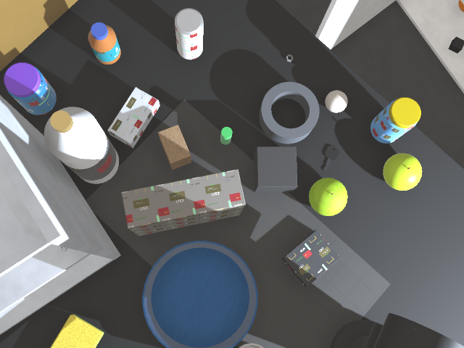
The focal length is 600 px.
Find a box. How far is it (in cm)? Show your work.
Pixel: (275, 169)
Endpoints: (275, 146), (275, 191)
Size in the image = 191 - 146 = 45 px
True size: about 8.7 cm
Depth = focal length * true size / size in the image = 600 * 8.7 / 45 = 116.0 cm
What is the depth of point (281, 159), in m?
1.14
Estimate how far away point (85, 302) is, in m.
1.14
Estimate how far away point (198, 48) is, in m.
1.19
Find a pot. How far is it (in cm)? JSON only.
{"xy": [200, 296], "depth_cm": 114.8}
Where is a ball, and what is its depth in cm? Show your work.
Pixel: (336, 101)
Endpoints: (336, 90), (336, 112)
Size in the image = 112 - 90 = 22 px
True size: about 4.2 cm
Depth = focal length * true size / size in the image = 600 * 4.2 / 22 = 114.5 cm
